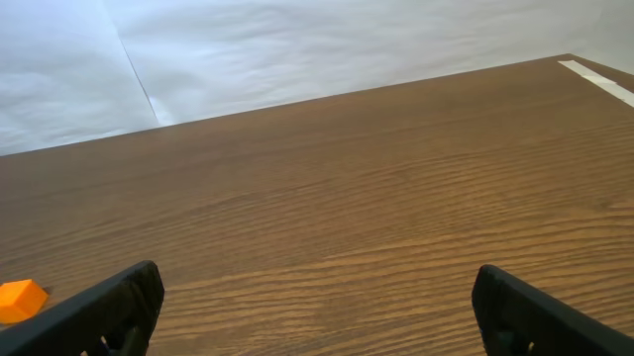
| farther target (the white backdrop @ (297, 49), pixel (390, 217)) | the white backdrop @ (297, 49) |
| pixel (230, 169) distance from viewpoint | 45.7 centimetres |
| estimated depth of pixel (205, 105) | 59.9 centimetres |
| depth order pixel (155, 103) vs pixel (611, 184) - farther | pixel (155, 103) |
